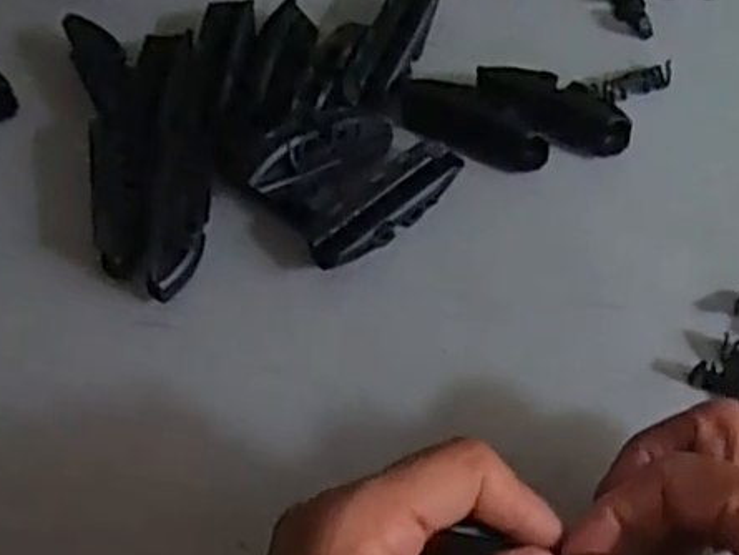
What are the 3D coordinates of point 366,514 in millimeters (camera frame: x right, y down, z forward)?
(-1, 60, 243)

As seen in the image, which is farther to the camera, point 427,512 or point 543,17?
point 543,17

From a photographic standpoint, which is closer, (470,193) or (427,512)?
(427,512)

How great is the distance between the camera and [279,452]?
376 millimetres

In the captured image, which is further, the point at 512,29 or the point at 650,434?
the point at 512,29

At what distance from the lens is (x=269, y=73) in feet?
1.412

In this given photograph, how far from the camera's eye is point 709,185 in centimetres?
37.0

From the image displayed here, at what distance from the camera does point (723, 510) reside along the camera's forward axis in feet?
0.790

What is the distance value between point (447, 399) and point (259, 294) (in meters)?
0.091

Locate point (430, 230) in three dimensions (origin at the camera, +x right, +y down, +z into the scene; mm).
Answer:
(26, -20, 399)

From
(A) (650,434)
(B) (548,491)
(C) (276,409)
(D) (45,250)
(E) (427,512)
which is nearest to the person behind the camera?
(E) (427,512)

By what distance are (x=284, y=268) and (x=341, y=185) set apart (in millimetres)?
41

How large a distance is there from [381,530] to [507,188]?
0.192 m

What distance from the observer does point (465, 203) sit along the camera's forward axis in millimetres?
398

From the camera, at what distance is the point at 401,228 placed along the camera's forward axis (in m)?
0.400

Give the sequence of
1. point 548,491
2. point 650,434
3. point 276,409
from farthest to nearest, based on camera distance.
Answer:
point 276,409
point 548,491
point 650,434

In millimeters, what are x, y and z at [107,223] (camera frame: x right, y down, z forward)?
(-104, -21, 410)

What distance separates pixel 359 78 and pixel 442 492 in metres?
0.223

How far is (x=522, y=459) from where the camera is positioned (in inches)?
13.82

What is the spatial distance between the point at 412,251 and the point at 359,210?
2.9 centimetres

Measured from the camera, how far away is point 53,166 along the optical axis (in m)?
0.446

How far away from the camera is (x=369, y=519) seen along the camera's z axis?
243mm

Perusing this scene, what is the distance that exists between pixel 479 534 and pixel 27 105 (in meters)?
0.302
